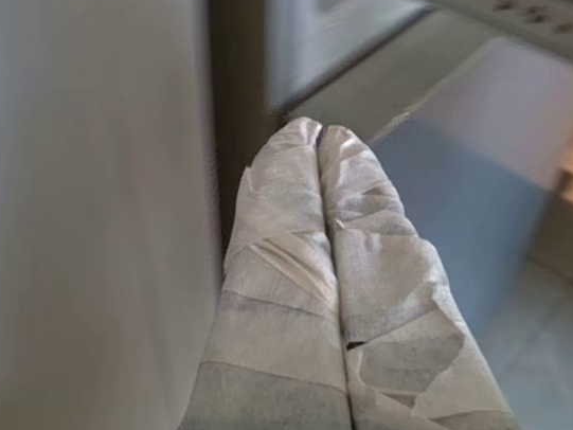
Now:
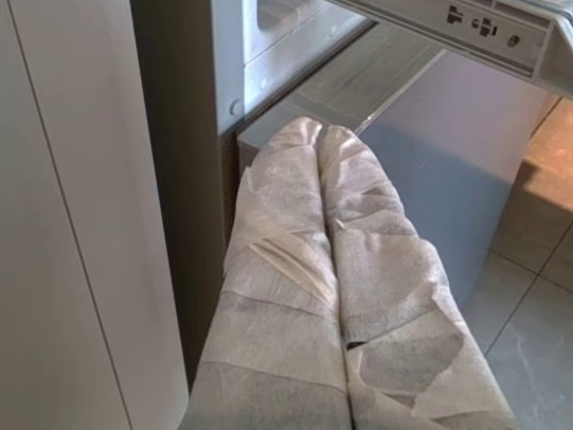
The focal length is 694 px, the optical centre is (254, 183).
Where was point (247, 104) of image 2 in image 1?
[298, 85]
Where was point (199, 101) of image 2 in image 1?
[255, 80]
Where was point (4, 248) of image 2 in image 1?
[67, 207]
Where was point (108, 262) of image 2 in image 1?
[159, 231]
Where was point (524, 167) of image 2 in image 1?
[563, 176]
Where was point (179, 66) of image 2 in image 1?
[237, 44]
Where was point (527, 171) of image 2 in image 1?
[566, 179]
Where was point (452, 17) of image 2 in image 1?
[503, 5]
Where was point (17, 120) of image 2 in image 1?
[88, 84]
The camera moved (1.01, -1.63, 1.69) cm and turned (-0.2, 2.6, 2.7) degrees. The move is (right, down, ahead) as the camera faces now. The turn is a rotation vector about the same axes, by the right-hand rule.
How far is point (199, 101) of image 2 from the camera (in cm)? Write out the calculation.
Same point in image 1: (255, 80)
Lens distortion: small
Corrected for the turn = (255, 80) rotated by (0.2, -2.6, -2.7) degrees = (219, 78)
Disparity in y = 78 − 101 = -23 px
Pixels from centre = 78 − 183 = -105 px
Depth = (focal length × move down − pixels from centre × move ahead) ÷ disparity = (694 × (-1.63) − (-105) × 1.69) ÷ (-23) = (-1131.22 − (-177.45)) ÷ (-23) = -953.77 ÷ (-23) = 41.5 cm
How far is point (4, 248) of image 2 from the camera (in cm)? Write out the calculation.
Same point in image 1: (67, 207)
Lens distortion: small
Corrected for the turn = (67, 207) rotated by (0.2, -2.6, -2.7) degrees = (34, 215)
Disparity in y = 215 − 248 = -33 px
Pixels from centre = 215 − 183 = 32 px
Depth = (focal length × move down − pixels from centre × move ahead) ÷ disparity = (694 × (-1.63) − 32 × 1.69) ÷ (-33) = (-1131.22 − 54.08) ÷ (-33) = -1185.3 ÷ (-33) = 35.9 cm
